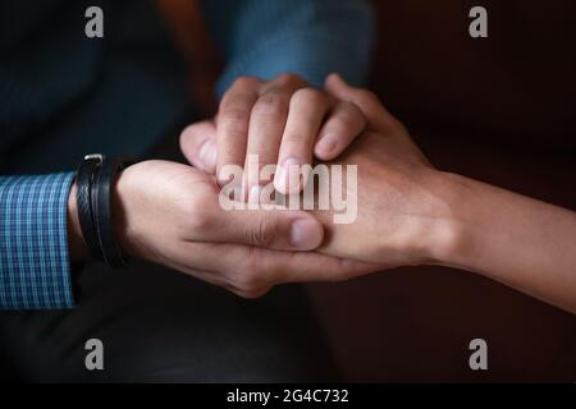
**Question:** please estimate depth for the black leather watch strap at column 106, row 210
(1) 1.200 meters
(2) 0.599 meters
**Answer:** (2) 0.599 meters

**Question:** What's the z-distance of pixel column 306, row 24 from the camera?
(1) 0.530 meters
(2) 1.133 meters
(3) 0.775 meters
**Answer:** (3) 0.775 meters

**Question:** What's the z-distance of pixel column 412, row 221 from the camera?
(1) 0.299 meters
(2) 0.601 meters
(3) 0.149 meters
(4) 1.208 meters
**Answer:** (2) 0.601 meters

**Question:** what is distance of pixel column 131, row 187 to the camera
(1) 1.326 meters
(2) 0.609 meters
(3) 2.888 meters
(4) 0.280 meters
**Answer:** (2) 0.609 meters

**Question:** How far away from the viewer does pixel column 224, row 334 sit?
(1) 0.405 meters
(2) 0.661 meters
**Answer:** (2) 0.661 meters

